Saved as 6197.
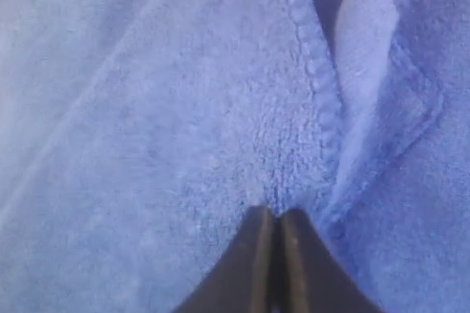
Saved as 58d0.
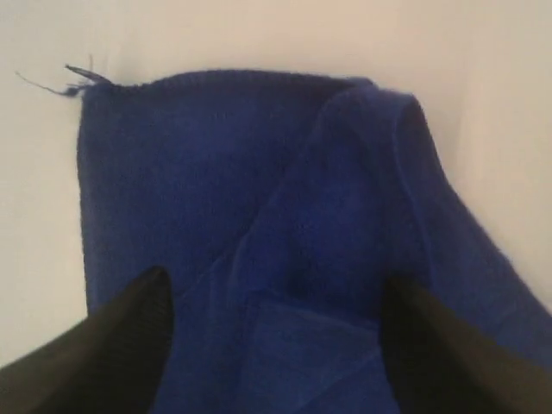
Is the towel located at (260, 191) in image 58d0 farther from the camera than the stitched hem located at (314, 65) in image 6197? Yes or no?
yes
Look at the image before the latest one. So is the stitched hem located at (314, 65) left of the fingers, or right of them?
right
